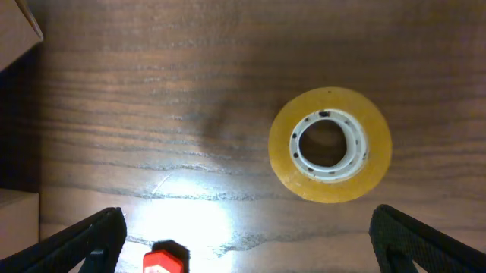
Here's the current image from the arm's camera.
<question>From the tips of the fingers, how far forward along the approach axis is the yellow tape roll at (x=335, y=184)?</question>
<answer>25 mm</answer>
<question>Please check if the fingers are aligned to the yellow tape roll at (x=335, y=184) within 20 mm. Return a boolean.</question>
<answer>False</answer>
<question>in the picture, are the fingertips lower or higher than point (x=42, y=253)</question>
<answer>Higher</answer>
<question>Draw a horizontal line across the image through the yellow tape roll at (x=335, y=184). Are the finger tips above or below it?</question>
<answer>Below</answer>
